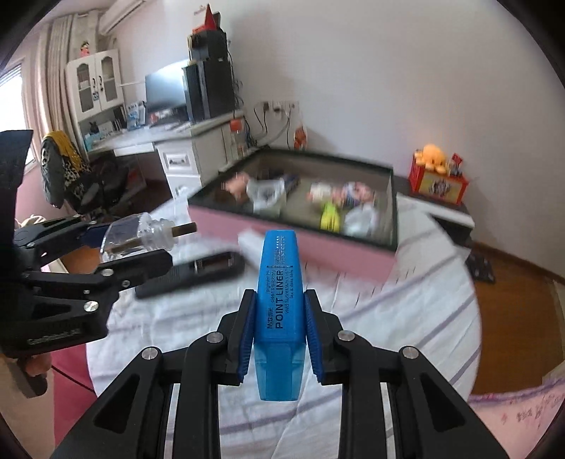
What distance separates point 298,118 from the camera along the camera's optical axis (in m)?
1.176

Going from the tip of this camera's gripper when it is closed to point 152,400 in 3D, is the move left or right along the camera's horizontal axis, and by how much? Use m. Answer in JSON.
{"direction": "left", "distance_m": 0.040}

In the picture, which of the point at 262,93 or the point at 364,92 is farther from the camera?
the point at 262,93

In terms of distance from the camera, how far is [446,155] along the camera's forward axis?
93.1 cm

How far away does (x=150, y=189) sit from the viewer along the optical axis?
202.8 centimetres

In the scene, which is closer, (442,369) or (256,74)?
(442,369)

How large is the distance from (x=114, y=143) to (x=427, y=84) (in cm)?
214.1

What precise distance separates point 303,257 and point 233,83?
141.1 centimetres

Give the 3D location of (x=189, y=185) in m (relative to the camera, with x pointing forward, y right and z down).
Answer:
(1.130, -0.501, -0.319)

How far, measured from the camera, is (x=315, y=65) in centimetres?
91.5

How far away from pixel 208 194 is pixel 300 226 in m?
0.167

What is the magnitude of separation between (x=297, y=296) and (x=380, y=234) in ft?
0.588

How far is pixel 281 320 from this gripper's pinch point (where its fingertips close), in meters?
0.028

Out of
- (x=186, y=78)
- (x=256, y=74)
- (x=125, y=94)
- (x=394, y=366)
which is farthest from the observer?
(x=125, y=94)

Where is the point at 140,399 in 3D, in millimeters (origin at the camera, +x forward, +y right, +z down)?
(42, -41, 47)

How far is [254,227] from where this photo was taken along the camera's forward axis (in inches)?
10.27

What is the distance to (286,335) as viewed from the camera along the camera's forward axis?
9.6 cm

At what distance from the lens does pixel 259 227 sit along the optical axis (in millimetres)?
257

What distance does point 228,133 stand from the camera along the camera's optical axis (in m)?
1.134

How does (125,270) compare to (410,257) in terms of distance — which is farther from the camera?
(410,257)

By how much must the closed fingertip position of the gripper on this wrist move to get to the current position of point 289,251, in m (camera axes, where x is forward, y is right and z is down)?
(0.004, 0.006, -0.031)

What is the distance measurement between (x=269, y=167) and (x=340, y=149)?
0.956m

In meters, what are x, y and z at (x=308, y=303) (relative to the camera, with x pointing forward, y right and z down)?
(0.105, 0.015, 0.031)

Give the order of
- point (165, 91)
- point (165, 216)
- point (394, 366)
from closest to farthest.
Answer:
point (394, 366), point (165, 216), point (165, 91)

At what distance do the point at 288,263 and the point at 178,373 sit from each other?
0.084m

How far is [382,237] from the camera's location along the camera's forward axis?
24.4 centimetres

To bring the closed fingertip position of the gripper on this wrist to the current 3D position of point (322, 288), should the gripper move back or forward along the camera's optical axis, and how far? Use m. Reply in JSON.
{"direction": "forward", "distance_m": 0.106}
